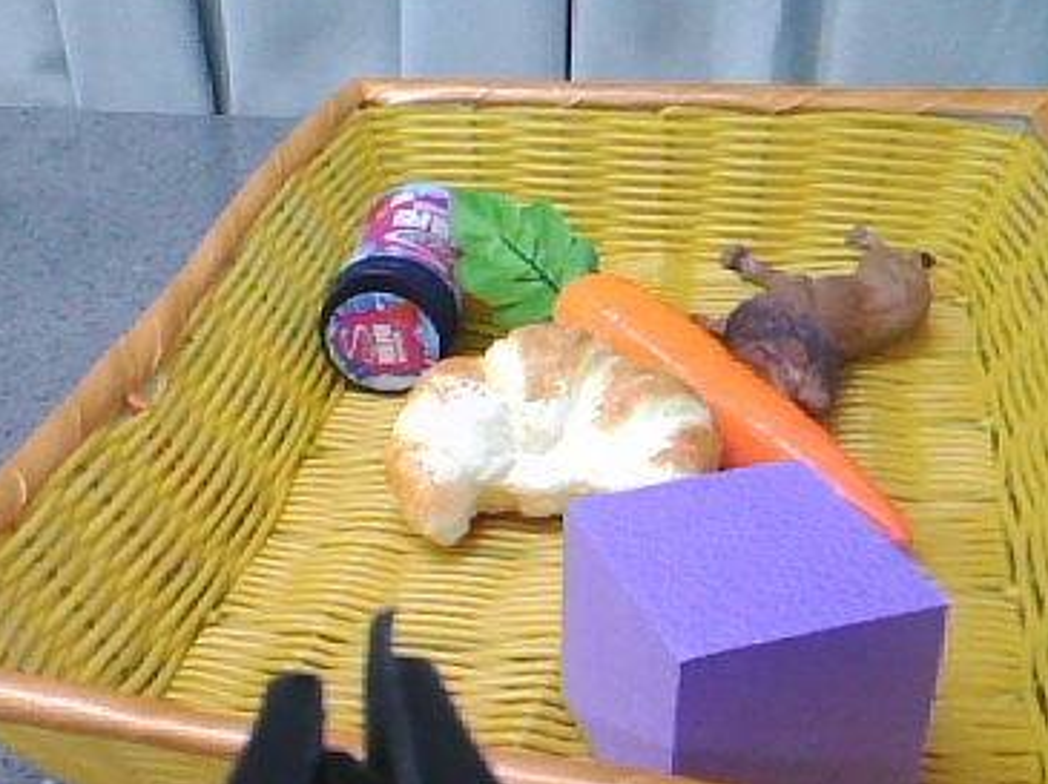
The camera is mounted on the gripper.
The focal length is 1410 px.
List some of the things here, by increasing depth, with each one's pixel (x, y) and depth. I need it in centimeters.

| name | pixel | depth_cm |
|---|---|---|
| croissant | [546, 417] | 41.4 |
| orange carrot with leaves | [759, 423] | 42.0 |
| purple jar | [391, 311] | 47.9 |

